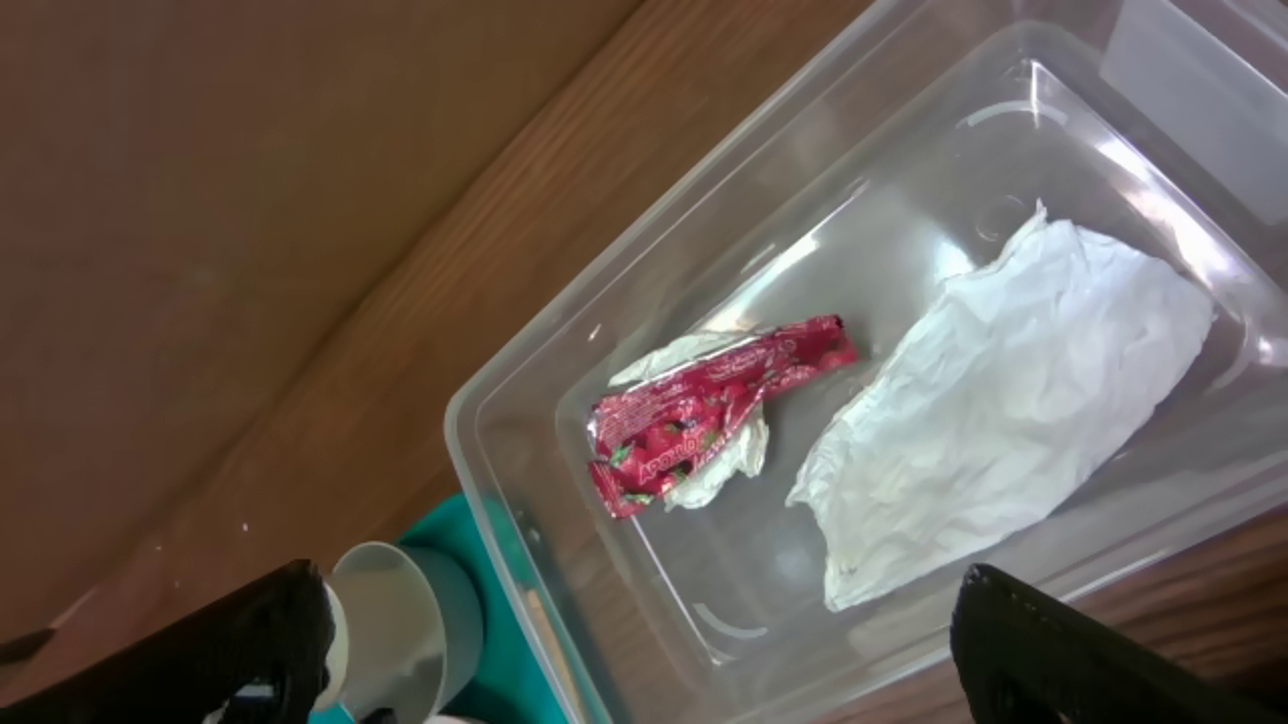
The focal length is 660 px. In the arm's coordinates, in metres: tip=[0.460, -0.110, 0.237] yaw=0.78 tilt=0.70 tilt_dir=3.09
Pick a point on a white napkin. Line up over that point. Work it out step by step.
White napkin: pixel (1007, 403)
Going straight down, the gripper lands at: (891, 469)
Gap right in the picture ≈ 0.045 m
Gap up in the picture ≈ 0.030 m
Picture right, in the arm's axes = (cos(yaw), sin(yaw)) = (cos(0.78), sin(0.78)) = (0.711, 0.703)
Picture up, in the arm's axes = (-sin(yaw), cos(yaw)) = (-0.703, 0.711)
Move = gap right × picture right + gap up × picture up = 0.045 × (0.711, 0.703) + 0.030 × (-0.703, 0.711) = (0.011, 0.053) m
Goal = tip + move = (0.460, -0.110) + (0.011, 0.053) = (0.471, -0.057) m
Distance to move = √(0.011² + 0.053²) = 0.054 m
Lined up before the move (within 0.02 m)? 0.054 ≥ 0.02, so no
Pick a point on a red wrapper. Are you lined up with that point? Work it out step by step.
Red wrapper: pixel (715, 403)
Going straight down, the gripper lands at: (891, 469)
Gap right in the picture ≈ -0.075 m
Gap up in the picture ≈ 0.029 m
Picture right, in the arm's axes = (cos(yaw), sin(yaw)) = (cos(0.78), sin(0.78)) = (0.711, 0.703)
Picture up, in the arm's axes = (-sin(yaw), cos(yaw)) = (-0.703, 0.711)
Move = gap right × picture right + gap up × picture up = -0.075 × (0.711, 0.703) + 0.029 × (-0.703, 0.711) = (-0.074, -0.032) m
Goal = tip + move = (0.460, -0.110) + (-0.074, -0.032) = (0.386, -0.142) m
Distance to move = √((-0.074)² + (-0.032)²) = 0.081 m
Lined up (within 0.02 m)? 0.081 ≥ 0.02, so no
